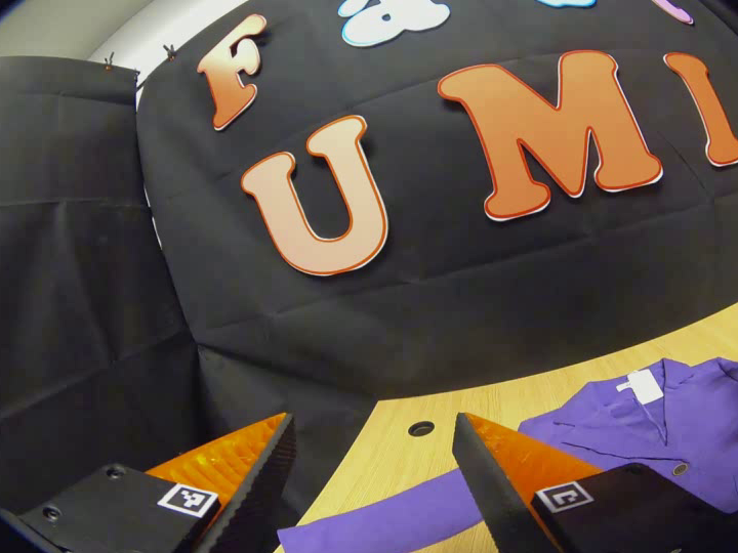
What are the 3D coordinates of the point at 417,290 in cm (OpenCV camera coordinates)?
(5.0, 1.6, 33.3)

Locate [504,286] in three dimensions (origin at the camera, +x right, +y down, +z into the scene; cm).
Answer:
(13.1, 1.1, 29.7)

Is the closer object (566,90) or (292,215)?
(566,90)

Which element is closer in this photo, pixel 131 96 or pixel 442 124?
pixel 442 124

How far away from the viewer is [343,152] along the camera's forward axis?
0.303 metres

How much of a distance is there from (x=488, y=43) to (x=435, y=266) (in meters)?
0.258

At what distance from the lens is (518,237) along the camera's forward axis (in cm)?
27.7

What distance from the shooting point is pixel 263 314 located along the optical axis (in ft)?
1.388

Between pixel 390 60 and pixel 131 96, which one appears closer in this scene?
pixel 390 60

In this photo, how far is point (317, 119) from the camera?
11.87 inches

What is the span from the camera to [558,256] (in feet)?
0.888

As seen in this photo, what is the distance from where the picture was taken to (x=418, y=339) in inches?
14.17

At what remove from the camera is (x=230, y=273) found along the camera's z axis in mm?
422

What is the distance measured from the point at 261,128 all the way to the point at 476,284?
0.306 m

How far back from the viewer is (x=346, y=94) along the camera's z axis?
0.278 m

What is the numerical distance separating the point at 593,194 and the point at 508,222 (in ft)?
0.298

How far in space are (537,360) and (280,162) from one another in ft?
1.241
